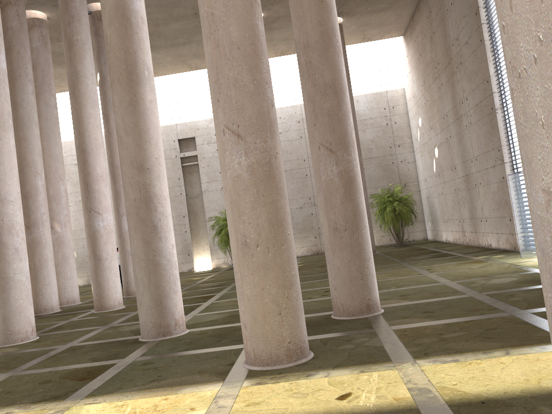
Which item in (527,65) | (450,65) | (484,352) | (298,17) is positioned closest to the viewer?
(527,65)

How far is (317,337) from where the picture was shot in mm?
7311

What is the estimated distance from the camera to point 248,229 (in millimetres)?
6047

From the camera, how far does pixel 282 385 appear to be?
5260mm

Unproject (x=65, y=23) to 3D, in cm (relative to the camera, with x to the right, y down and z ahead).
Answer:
(-609, -531, 1471)

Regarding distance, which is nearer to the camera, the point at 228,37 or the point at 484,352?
the point at 484,352

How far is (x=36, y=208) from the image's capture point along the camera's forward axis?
16092 millimetres

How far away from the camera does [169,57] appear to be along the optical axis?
24.5 metres

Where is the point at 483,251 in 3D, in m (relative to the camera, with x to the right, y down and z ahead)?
(6.78, 1.44, 16.78)

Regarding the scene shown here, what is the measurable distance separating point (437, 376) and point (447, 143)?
56.8 ft

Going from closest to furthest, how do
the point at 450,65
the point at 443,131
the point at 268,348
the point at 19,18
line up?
the point at 268,348, the point at 19,18, the point at 450,65, the point at 443,131

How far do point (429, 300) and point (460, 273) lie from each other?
11.0 feet

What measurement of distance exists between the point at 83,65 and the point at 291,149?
14628 mm

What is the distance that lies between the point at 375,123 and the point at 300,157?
4.43m

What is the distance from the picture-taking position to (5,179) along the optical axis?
10.7 meters

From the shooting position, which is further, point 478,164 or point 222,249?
point 222,249

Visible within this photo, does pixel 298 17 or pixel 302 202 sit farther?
pixel 302 202

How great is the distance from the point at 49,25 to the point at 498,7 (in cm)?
2041

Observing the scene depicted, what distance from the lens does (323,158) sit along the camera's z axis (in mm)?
8495

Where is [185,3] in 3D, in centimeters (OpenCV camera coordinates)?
(-340, -765, 1916)

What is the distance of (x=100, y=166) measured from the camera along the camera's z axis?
48.0 feet

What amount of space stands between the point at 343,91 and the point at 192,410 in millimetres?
5715

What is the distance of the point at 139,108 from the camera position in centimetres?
903
